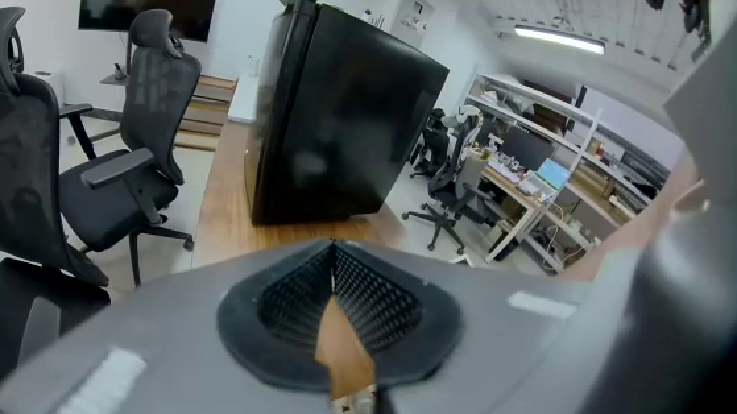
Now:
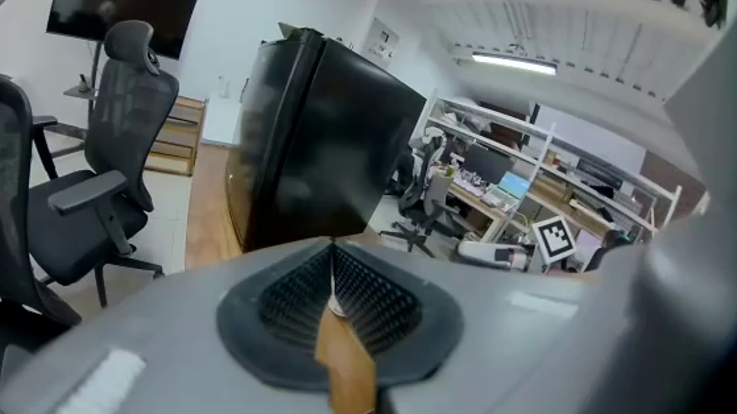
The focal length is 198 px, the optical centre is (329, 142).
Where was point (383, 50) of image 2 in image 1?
[416, 22]
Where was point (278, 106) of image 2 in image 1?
[277, 78]
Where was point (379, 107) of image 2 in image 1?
[391, 77]
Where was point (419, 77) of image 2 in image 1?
[457, 50]
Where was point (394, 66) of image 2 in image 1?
[429, 39]
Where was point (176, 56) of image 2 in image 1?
[203, 38]
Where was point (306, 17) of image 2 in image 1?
out of view
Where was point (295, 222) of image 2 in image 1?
[304, 197]
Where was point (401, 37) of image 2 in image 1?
[436, 8]
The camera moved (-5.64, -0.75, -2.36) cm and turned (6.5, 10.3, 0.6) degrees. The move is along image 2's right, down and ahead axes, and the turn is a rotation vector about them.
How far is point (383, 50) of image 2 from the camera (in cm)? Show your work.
Match in image 1: (416, 22)
Lens distortion: too large to triangulate
Depth by eye ≈ 221.0 cm
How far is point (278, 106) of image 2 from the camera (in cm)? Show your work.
Match in image 1: (277, 78)
Lens distortion: small
With the camera's turn undone = (277, 78) rotated by (-6.5, -10.3, -0.6) degrees = (238, 99)
Disparity in x = 238 - 278 = -40 px
Pixels from centre = 238 - 329 = -91 px
Depth = (focal length · move right - pixels from centre · move ahead) / disparity = (198 · (-5.64) - (-91) · (-2.36)) / (-40) = (-1116.72 - 214.76) / (-40) = -1331.48 / (-40) = 33.3 cm
